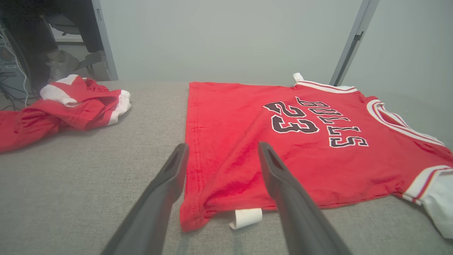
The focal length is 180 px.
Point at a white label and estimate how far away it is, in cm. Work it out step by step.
Location: (245, 218)
Edge pixels: (234, 219), (262, 217)
Apparent size = sqrt((262 - 234)**2 + (219 - 217)**2) = 28 px
True size ~ 2.6 cm
Distance = focal length * true size / apparent size = 180 * 2.6 / 28 = 16.7 cm
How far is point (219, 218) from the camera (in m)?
0.171
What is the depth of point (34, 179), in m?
0.184
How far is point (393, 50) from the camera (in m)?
0.740
